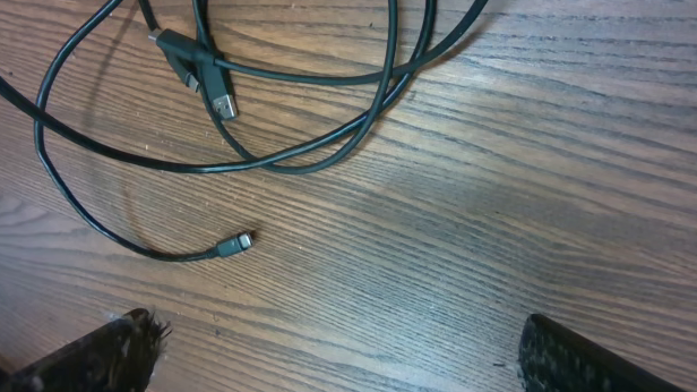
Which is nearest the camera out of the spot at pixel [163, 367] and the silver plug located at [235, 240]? The silver plug located at [235, 240]
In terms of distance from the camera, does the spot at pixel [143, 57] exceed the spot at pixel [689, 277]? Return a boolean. True
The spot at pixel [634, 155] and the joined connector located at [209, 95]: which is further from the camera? The joined connector located at [209, 95]
